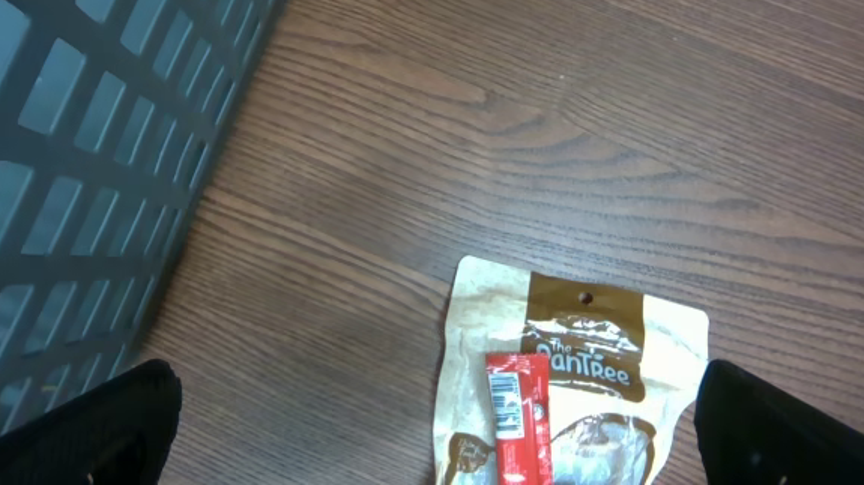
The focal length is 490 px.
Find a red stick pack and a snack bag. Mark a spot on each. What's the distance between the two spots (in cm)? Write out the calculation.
Red stick pack: pixel (516, 370), depth ≈ 26.1 cm
Snack bag: pixel (624, 341), depth ≈ 27.7 cm
Offset across the image ≈ 6.6 cm
Depth offset = 27.7 - 26.1 = 1.6 cm
Total distance = √(offset across the image² + depth offset²) = √(6.6² + 1.6²) = 6.8 cm
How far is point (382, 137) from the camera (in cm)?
30.5
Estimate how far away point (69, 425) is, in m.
0.066
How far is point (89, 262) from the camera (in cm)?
19.1
